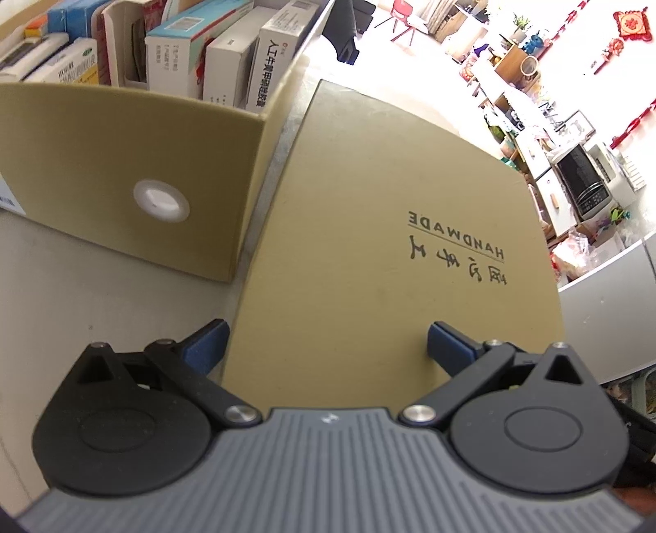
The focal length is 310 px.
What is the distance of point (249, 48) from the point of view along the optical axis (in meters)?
0.169

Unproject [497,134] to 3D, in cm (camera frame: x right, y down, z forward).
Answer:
(146.2, -104.3, 223.4)

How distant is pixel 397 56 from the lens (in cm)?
240.5

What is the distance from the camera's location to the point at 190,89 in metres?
0.176

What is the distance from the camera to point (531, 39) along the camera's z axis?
1905 mm

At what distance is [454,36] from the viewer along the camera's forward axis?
9.791 feet

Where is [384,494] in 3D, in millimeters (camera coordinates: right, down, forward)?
(9, 41, 39)

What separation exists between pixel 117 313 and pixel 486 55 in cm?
359.7

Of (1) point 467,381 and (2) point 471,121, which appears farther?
(2) point 471,121

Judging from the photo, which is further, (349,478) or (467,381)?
(467,381)

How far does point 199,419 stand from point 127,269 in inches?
5.33

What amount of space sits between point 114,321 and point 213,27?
0.652ft

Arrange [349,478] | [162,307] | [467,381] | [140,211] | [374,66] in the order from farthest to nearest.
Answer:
[374,66] → [162,307] → [140,211] → [467,381] → [349,478]

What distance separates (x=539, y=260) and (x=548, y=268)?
0.038 ft

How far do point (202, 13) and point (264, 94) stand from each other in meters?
0.085

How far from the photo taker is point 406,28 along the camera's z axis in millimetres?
2589

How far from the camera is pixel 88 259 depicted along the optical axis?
144 millimetres

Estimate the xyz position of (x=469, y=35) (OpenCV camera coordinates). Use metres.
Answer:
(1.776, -2.795, 2.848)

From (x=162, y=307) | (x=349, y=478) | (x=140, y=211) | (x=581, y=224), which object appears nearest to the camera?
(x=349, y=478)

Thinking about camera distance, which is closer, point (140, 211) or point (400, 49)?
point (140, 211)

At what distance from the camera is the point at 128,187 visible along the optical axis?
0.269ft

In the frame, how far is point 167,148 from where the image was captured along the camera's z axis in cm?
6.9

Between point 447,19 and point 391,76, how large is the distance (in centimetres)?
258.7
